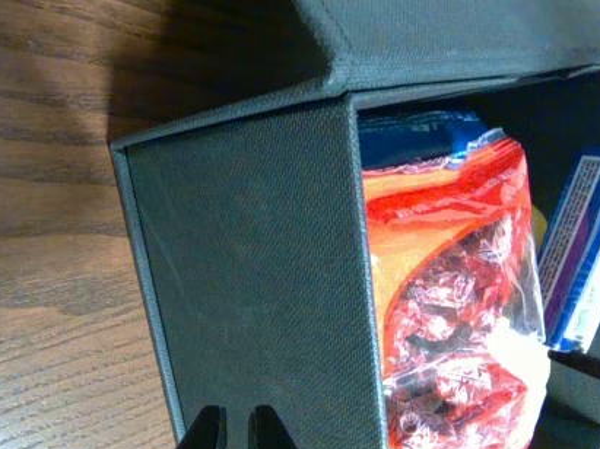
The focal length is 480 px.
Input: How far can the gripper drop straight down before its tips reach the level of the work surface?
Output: 60 mm
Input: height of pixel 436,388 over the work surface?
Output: 69 mm
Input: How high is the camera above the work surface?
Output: 130 mm
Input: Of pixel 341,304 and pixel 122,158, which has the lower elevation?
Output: pixel 122,158
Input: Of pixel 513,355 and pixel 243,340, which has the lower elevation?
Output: pixel 243,340
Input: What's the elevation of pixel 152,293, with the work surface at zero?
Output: 0 mm
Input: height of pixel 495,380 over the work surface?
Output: 73 mm
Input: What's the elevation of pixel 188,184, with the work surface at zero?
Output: 31 mm
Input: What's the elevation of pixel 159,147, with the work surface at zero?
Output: 22 mm
